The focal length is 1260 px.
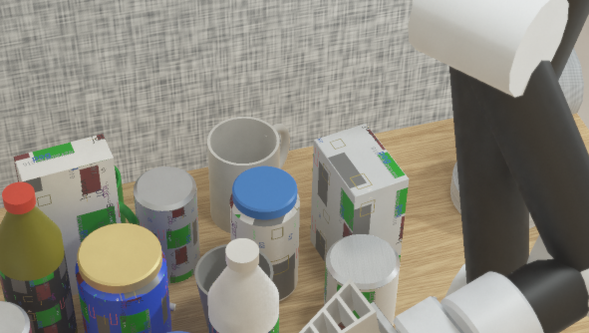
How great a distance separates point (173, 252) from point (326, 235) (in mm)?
167

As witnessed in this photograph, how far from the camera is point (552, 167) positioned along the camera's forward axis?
33.68 inches

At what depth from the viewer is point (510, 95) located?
0.814 metres

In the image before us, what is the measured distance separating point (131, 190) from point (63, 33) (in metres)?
0.273

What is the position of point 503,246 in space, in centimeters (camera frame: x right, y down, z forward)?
(16.7, 6.4, 101.0)

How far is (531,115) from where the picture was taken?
832 millimetres

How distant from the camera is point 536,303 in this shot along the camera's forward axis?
89.9 centimetres

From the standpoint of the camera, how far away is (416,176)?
1.499 metres

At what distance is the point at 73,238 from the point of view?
4.267 feet

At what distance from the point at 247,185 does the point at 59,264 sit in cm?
20.5

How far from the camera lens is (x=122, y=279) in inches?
47.22

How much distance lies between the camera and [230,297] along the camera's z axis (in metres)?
1.137

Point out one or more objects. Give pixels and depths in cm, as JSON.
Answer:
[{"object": "bottle", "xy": [242, 320], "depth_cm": 114.1}]

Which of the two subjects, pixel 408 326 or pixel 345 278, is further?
pixel 345 278

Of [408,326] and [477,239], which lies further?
[477,239]

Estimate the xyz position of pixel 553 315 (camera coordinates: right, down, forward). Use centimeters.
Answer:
(18.5, 10.6, 90.2)

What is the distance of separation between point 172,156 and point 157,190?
0.529 metres

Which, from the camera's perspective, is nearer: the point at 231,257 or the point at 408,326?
the point at 408,326
